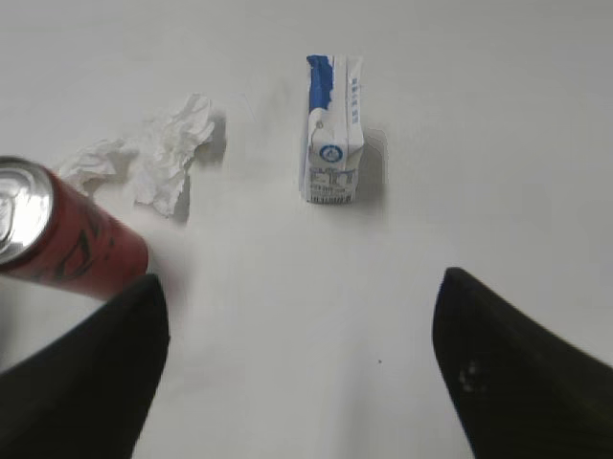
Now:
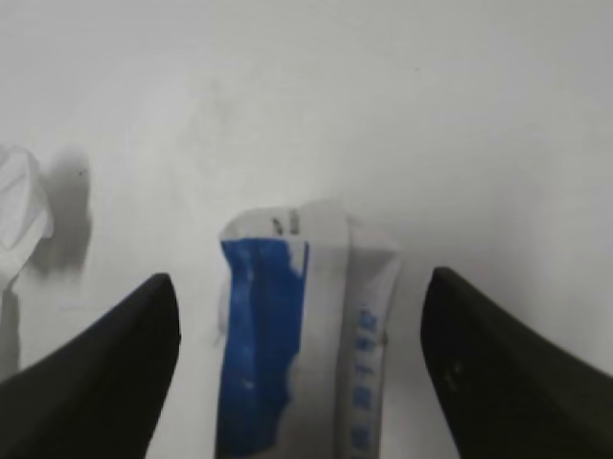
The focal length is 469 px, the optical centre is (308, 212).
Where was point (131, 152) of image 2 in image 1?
[245, 113]
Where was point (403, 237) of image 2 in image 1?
[375, 146]
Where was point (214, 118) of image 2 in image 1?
[282, 98]
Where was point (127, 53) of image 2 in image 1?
[244, 74]
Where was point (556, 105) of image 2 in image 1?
[440, 89]
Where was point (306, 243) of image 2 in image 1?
[332, 60]
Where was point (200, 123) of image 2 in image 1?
[276, 100]
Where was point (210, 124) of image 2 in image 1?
[281, 101]
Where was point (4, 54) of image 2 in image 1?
[190, 76]
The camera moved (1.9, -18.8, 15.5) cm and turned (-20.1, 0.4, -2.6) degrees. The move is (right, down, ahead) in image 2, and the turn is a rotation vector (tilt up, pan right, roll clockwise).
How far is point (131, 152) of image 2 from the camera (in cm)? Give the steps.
Match in image 1: (245, 113)
Lens distortion: small
Corrected for the turn = (245, 113) rotated by (20.1, -0.4, 2.6) degrees = (241, -85)
Parallax in y = -85 − 152 = -237 px
Pixels from centre = -85 − 212 = -297 px
Depth = (focal length × move down − pixels from centre × move ahead) ÷ parallax = (469 × (-18.8) − (-297) × 15.5) ÷ (-237) = (-8817.2 − (-4603.5)) ÷ (-237) = -4213.7 ÷ (-237) = 17.8 cm
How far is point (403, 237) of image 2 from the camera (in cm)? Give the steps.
Match in image 1: (375, 146)
Lens distortion: small
Corrected for the turn = (375, 146) rotated by (20.1, -0.4, 2.6) degrees = (387, -35)
Parallax in y = -35 − 237 = -272 px
Pixels from centre = -35 − 212 = -247 px
Depth = (focal length × move down − pixels from centre × move ahead) ÷ parallax = (469 × (-18.8) − (-247) × 15.5) ÷ (-272) = (-8817.2 − (-3828.5)) ÷ (-272) = -4988.7 ÷ (-272) = 18.3 cm
